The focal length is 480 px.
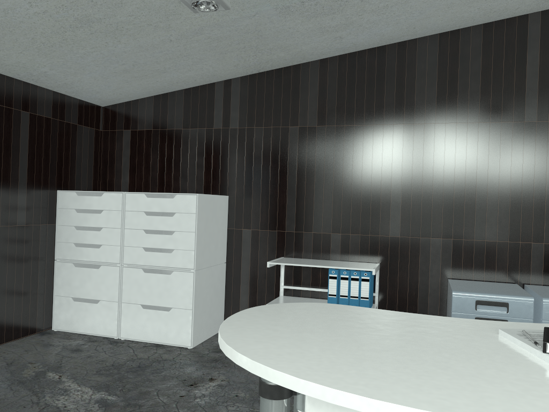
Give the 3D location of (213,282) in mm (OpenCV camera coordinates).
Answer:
(-502, 629, 3885)

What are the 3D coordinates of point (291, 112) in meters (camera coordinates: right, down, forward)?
(0.15, -0.78, 3.98)

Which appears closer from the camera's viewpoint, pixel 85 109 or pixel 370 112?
pixel 370 112

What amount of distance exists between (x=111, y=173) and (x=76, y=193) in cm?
44

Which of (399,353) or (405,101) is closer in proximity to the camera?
(399,353)

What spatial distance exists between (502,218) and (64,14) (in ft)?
10.5

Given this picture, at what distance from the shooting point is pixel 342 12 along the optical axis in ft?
10.2

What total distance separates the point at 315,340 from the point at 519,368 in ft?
1.60

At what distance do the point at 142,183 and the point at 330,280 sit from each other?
1990 mm

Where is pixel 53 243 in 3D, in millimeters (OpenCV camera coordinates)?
(-1848, 317, 3983)

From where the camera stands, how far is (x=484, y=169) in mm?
3520

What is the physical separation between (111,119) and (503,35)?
342cm

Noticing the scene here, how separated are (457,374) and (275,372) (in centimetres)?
40

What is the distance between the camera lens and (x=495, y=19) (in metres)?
3.52

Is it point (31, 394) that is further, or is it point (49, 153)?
point (49, 153)

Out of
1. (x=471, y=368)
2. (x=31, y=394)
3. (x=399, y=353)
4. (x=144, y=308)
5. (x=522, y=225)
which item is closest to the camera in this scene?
(x=471, y=368)

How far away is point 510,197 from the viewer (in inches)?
136

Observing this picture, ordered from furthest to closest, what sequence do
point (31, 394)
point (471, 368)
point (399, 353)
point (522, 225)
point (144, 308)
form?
point (144, 308) → point (522, 225) → point (31, 394) → point (399, 353) → point (471, 368)

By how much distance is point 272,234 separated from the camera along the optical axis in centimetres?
400

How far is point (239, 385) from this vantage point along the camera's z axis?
2913 millimetres

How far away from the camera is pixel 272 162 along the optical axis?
401cm

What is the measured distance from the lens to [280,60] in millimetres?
3867

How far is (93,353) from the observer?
134 inches
